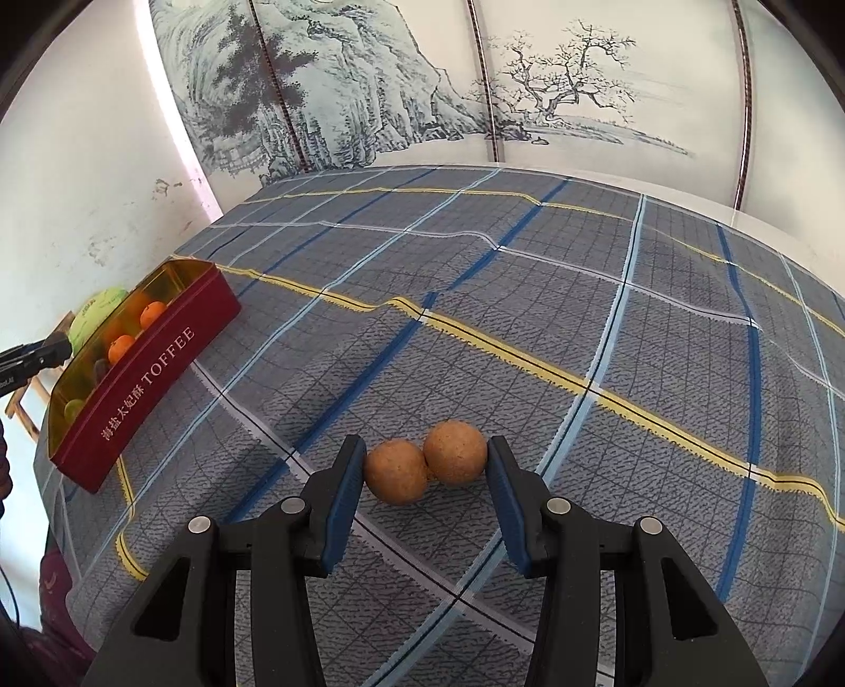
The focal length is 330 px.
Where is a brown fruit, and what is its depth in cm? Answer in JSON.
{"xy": [453, 447], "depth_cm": 11.0}
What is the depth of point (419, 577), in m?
0.104
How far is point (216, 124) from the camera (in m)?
0.647
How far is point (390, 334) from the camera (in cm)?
19.5
